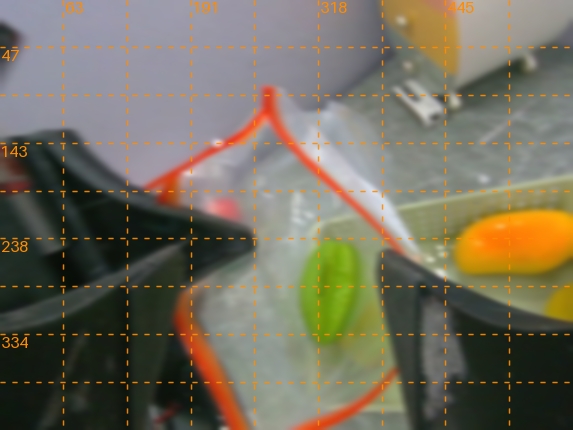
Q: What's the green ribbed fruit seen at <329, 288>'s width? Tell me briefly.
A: Around 6.0 cm across.
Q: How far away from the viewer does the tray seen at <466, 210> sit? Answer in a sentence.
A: I'd estimate 39.8 cm.
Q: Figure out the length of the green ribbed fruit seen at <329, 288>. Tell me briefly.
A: About 10.2 cm, I think.
